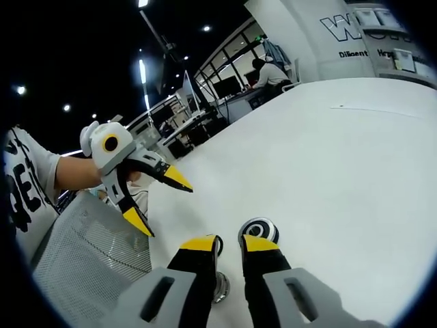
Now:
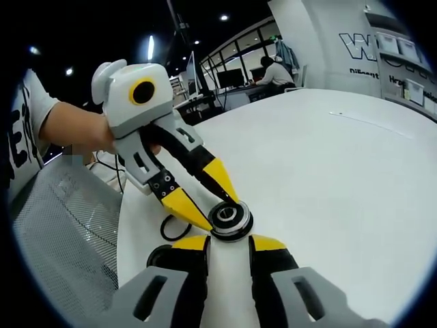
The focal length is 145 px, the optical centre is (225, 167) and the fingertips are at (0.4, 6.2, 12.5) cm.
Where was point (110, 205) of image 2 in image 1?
[130, 231]
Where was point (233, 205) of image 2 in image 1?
[258, 222]
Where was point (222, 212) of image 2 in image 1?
[251, 231]
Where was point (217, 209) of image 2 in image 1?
[245, 228]
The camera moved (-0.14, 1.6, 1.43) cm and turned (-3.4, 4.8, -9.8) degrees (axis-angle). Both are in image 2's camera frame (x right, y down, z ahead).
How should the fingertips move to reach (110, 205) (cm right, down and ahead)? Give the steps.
In image 1: (130, 231)
Lens distortion: too large to triangulate
Depth: about 22.6 cm
Right of the camera: about -24.2 cm
Down from the camera: about 8.0 cm
Offset = (right, down, depth) - fingertips = (-24.2, 8.0, 22.6) - (0.4, 6.2, 12.5) = (-24.6, 1.8, 10.1) cm
If I closed now, would that point be between the fingertips? no
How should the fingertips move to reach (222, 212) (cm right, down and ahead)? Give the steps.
In image 1: (251, 231)
Lens distortion: small
Without the rotation = (251, 231) rotated by (3.4, -4.8, 9.8) degrees = (228, 223)
Parallax in y = 223 - 212 = 11 px
Pixels from centre = 223 - 167 = 56 px
Depth = (focal length * move down - pixels from centre * move ahead) / parallax = (145 * 1.6 - 56 * 1.43) / 11 = (232 - 80.08) / 11 = 151.92 / 11 = 13.8 cm
Right of the camera: about -0.2 cm
Down from the camera: about 4.5 cm
Offset = (right, down, depth) - fingertips = (-0.2, 4.5, 13.8) - (0.4, 6.2, 12.5) = (-0.6, -1.7, 1.3) cm
If I closed now, would that point be between the fingertips? maybe
